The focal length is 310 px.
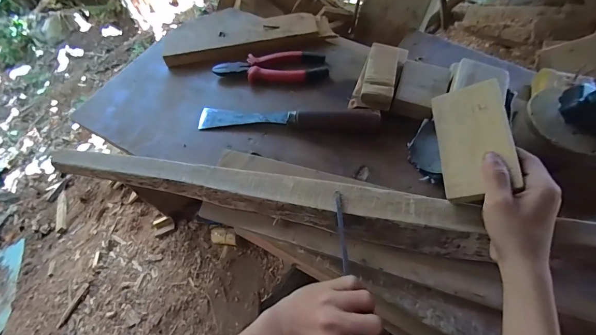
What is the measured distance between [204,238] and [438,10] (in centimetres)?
206.7

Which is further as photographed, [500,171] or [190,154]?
[190,154]

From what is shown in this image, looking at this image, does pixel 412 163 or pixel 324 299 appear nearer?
pixel 324 299

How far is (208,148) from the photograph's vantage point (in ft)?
1.46

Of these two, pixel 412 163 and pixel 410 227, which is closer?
pixel 410 227

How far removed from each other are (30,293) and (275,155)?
55.28 inches

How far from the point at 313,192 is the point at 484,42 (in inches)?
79.06

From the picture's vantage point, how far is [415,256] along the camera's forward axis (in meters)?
0.35

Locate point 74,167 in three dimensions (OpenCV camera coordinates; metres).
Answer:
(-0.304, 0.000, 0.400)

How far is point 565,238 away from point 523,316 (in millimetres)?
123

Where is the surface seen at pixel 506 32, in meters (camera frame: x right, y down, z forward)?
(1.177, -0.766, 1.791)

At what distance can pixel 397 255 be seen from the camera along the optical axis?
0.35 metres

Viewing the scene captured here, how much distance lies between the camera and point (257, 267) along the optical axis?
3.562 ft

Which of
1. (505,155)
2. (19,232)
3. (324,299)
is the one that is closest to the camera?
(324,299)

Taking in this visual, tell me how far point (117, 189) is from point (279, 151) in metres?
1.28

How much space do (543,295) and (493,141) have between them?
0.14 meters

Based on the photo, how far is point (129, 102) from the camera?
48.8cm

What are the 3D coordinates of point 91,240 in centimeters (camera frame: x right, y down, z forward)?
(-91.1, 32.4, 130.6)

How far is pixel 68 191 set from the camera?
1.97m

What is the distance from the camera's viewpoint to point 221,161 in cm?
41.7

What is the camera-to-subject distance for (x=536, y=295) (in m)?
0.26

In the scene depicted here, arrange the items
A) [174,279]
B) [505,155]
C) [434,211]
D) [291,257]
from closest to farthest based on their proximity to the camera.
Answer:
1. [505,155]
2. [434,211]
3. [291,257]
4. [174,279]

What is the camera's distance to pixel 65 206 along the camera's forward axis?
71.67 inches
